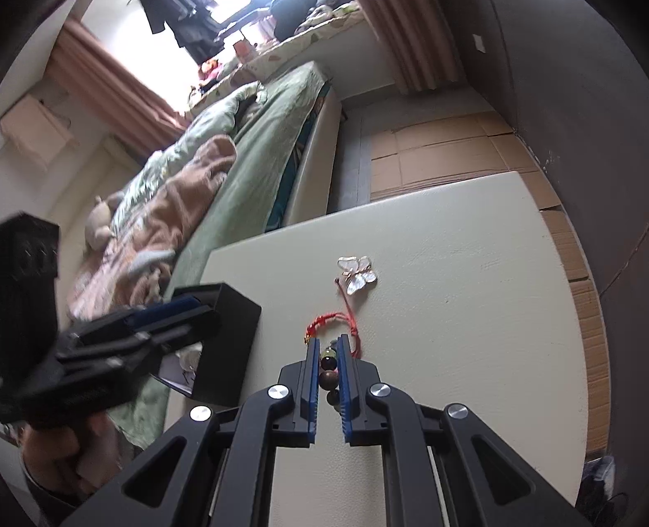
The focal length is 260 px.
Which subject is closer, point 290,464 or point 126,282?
point 290,464

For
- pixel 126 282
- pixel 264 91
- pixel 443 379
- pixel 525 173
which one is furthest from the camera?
pixel 264 91

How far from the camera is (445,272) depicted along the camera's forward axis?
0.189 metres

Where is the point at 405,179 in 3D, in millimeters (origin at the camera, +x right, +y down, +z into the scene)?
(311, -329, 913)

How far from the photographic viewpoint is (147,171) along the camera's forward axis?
1.091m

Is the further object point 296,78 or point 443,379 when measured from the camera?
point 296,78

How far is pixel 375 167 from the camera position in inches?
40.61

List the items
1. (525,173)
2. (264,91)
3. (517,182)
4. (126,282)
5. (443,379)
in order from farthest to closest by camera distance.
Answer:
(264,91) → (525,173) → (126,282) → (517,182) → (443,379)

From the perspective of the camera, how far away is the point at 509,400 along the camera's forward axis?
11.4cm

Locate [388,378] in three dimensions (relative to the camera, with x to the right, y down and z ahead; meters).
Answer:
(0.047, 0.084, 0.169)

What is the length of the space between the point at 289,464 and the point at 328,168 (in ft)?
3.144

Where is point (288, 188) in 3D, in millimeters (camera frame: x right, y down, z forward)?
(-102, -212, 695)

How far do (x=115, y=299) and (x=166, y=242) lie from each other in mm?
165

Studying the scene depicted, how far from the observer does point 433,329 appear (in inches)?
6.75

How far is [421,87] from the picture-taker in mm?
1140

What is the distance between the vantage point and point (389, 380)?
0.168 metres

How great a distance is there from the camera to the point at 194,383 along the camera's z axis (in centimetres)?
18.1

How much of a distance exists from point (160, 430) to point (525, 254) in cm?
47.4

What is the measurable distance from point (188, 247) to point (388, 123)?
3.933 ft

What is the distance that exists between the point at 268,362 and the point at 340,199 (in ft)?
2.892

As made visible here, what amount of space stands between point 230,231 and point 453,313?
0.406 meters

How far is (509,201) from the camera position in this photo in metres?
0.183

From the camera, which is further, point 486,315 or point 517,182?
point 517,182
